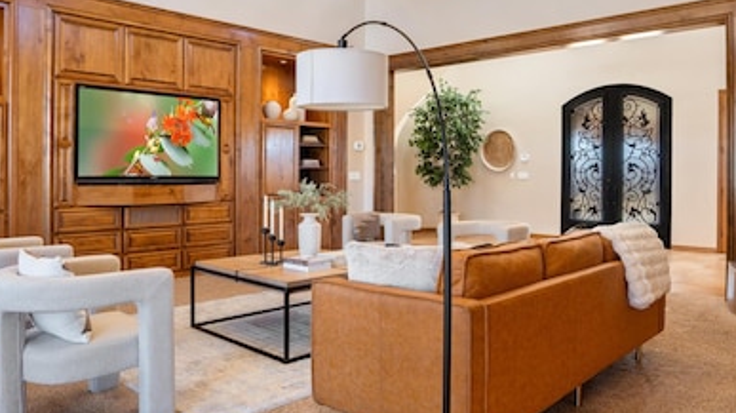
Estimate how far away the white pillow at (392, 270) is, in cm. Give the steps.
Edge pixels: (345, 264), (441, 269)
True span ≈ 39.4 cm
Span in the image = √((441 − 345)² + (269 − 264)²) = 96 px
Focal length ≈ 600 px
Distance from the camera = focal length × true span / span in the image = 600 × 39.4 / 96 = 246.2 cm
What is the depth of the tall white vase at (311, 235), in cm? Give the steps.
Edge pixels: (309, 212), (309, 258)
True span ≈ 33.2 cm
Span in the image = 258 − 212 = 46 px
Distance from the camera = focal length × true span / span in the image = 600 × 33.2 / 46 = 433.0 cm
